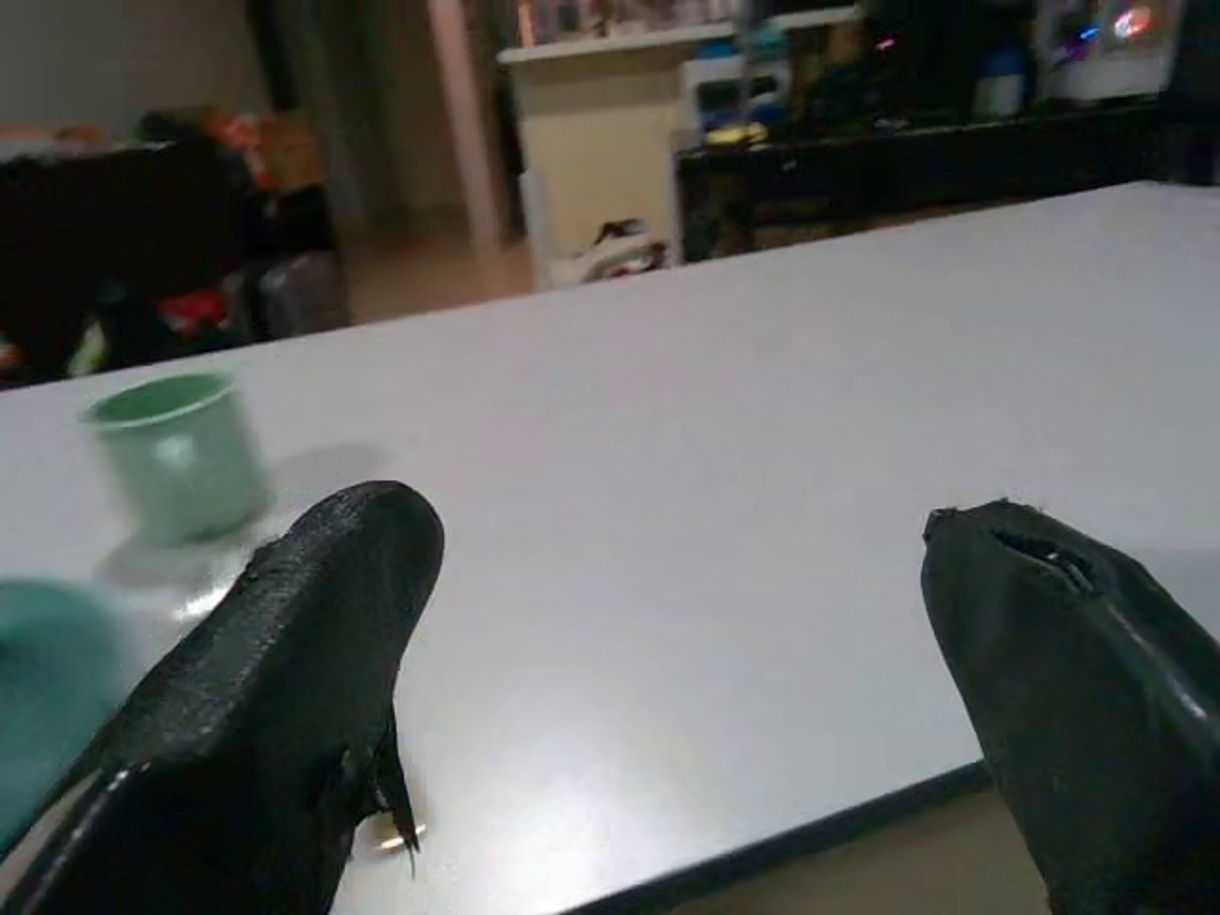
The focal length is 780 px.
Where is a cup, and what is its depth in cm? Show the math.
Pixel: (180, 452)
Edge pixels: (115, 481), (249, 436)
Apparent size = sqrt((249 - 115)**2 + (481 - 436)**2) = 141 px
Real size ~ 6.5 cm
Distance = focal length * real size / apparent size = 780 * 6.5 / 141 = 36.0 cm
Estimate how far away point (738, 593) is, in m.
0.31
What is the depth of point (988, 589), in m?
0.08
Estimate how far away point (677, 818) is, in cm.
23.0
